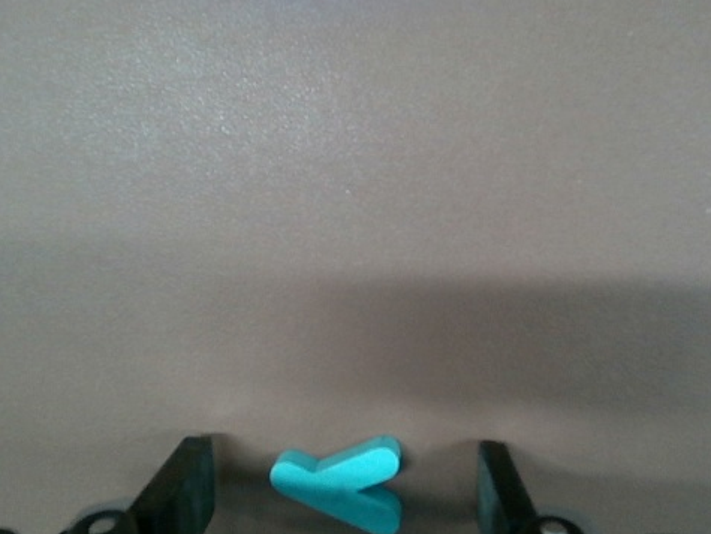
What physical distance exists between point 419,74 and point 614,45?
0.048 meters

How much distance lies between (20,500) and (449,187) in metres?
0.146

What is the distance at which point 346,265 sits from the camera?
15.0 cm

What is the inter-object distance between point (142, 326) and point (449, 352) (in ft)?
0.268

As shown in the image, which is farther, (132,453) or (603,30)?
(132,453)

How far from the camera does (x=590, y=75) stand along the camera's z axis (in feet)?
0.455

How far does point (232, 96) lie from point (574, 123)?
0.284ft

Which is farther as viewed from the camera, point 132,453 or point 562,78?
point 132,453

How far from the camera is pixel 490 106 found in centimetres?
14.2

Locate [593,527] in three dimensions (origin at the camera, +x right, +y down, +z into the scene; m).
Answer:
(0.062, 0.068, 0.149)

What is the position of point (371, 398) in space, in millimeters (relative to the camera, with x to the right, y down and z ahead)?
(4, 34, 153)

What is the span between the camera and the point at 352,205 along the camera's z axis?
149 mm

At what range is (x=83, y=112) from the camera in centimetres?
15.5

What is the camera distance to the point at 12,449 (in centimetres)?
16.6

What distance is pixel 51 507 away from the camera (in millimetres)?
166

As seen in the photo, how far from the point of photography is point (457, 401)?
150 mm

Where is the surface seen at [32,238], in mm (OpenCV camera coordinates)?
(-87, -8, 159)

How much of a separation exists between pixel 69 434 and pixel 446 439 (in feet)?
0.338

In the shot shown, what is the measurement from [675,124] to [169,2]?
13.2cm

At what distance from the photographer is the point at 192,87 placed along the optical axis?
0.151 meters
